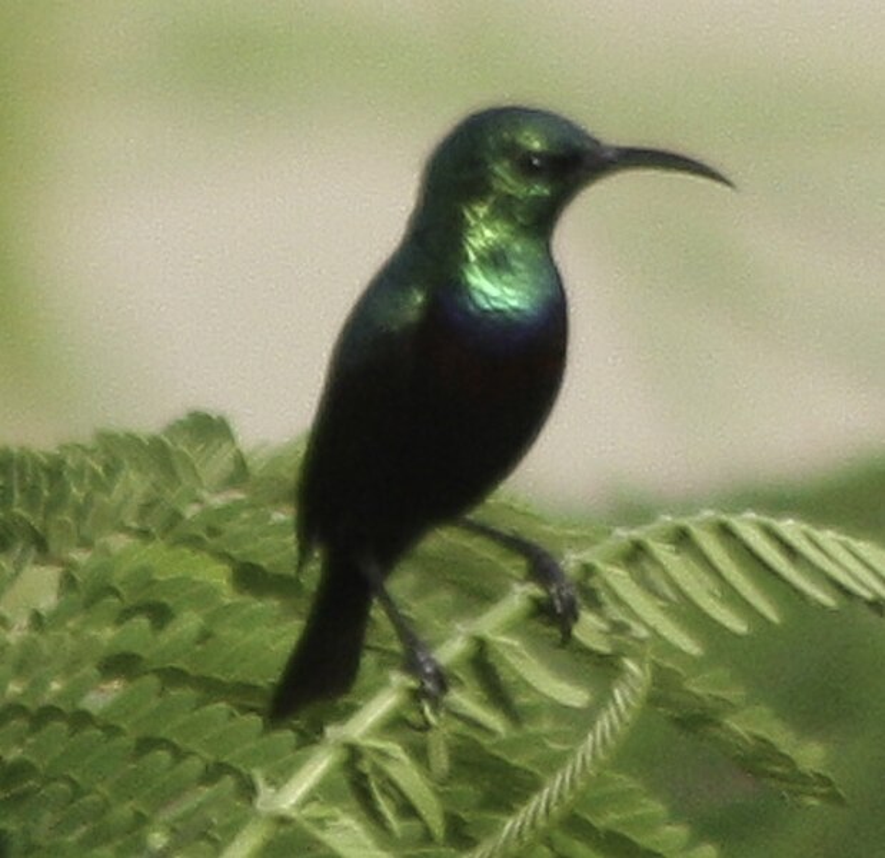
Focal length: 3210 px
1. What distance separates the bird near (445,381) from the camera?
About 48.0 centimeters
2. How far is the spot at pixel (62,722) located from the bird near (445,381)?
About 7.6 centimeters
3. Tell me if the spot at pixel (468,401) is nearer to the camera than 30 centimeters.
No
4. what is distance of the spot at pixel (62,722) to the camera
About 47.7 centimeters
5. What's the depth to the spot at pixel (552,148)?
About 48.8 centimeters
